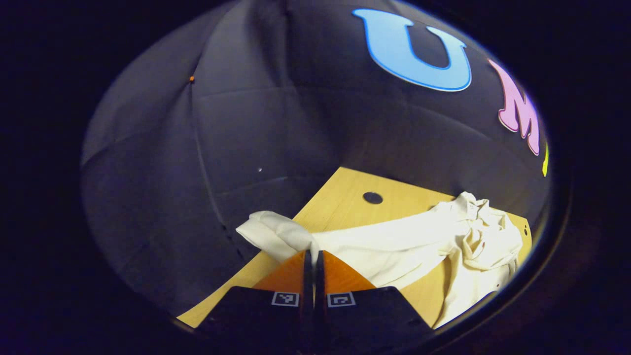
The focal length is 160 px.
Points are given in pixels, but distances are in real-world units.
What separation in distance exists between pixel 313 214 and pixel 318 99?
34.4 cm

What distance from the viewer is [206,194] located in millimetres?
439

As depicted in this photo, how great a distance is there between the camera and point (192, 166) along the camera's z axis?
0.38 metres

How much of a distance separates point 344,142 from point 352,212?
0.806 ft

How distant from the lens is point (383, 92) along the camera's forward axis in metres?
0.30

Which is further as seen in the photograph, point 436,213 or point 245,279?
point 436,213

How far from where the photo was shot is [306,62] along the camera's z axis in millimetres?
310

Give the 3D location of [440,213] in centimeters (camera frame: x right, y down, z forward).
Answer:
(31.0, 8.9, 29.2)

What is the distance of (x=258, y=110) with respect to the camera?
0.41 meters

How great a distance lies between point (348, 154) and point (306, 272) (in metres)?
0.43

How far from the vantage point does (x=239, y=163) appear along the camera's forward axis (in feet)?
1.53

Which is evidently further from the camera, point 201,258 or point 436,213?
point 201,258

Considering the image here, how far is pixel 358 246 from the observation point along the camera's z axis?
22.9cm

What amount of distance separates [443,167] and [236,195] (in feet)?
2.23

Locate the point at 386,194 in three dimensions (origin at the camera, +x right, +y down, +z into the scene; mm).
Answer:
(193, 39, 393)

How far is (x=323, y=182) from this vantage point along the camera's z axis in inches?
22.48

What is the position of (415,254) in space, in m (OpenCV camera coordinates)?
(0.175, 0.143, 0.206)

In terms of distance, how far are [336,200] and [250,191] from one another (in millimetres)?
323

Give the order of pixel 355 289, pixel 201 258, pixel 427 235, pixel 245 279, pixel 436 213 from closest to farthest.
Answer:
pixel 355 289 → pixel 245 279 → pixel 427 235 → pixel 436 213 → pixel 201 258

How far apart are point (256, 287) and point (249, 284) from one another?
0.14m

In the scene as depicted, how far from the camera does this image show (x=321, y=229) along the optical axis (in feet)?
0.94

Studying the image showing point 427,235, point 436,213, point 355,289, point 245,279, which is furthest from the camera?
point 436,213

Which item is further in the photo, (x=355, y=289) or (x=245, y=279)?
(x=245, y=279)
